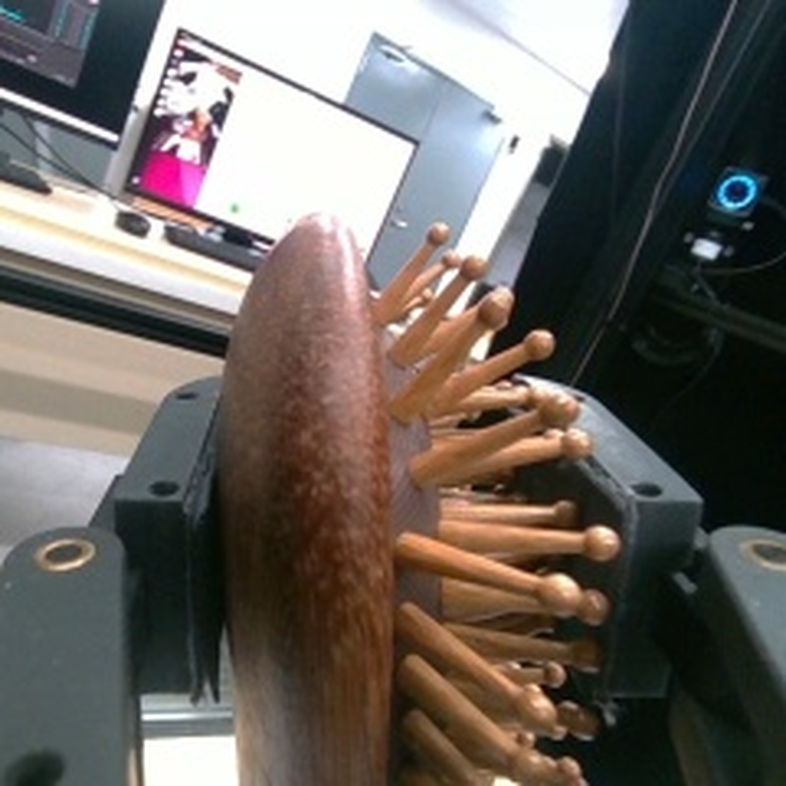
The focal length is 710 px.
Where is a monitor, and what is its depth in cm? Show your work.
Pixel: (257, 155)
Endpoints: (147, 107), (387, 212)
Size in pixels = √((387 − 147)² + (212 − 107)²) = 262 px
Actual size ≈ 61.1 cm
Distance = focal length × actual size ÷ size in pixels = 710 × 61.1 ÷ 262 = 165.6 cm
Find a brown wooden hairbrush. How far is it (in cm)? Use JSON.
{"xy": [447, 715], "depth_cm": 7.9}
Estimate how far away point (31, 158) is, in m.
1.649
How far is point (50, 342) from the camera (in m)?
1.273
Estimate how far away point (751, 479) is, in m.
1.212
